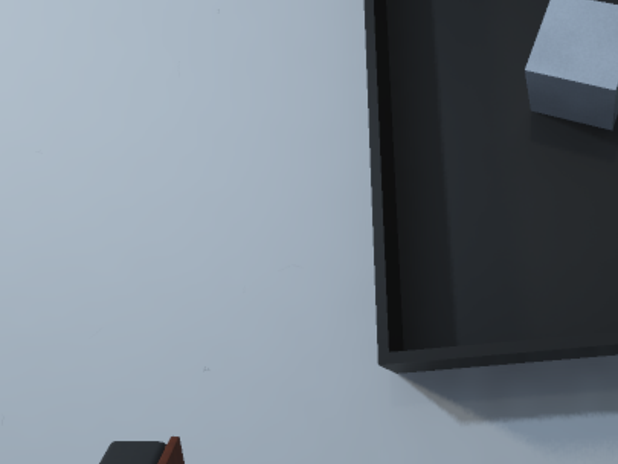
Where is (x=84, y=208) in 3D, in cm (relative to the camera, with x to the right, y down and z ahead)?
(-9.0, -1.0, 31.6)

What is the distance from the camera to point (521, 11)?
10.63 inches

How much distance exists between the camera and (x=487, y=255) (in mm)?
247

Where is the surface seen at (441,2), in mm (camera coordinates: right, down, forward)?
(53, -91, 283)

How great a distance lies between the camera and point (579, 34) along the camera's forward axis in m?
0.227

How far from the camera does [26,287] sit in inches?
12.35

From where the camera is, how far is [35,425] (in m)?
0.293

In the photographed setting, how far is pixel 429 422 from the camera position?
241mm

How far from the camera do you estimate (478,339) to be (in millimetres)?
240

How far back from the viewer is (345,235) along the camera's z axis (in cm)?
27.1
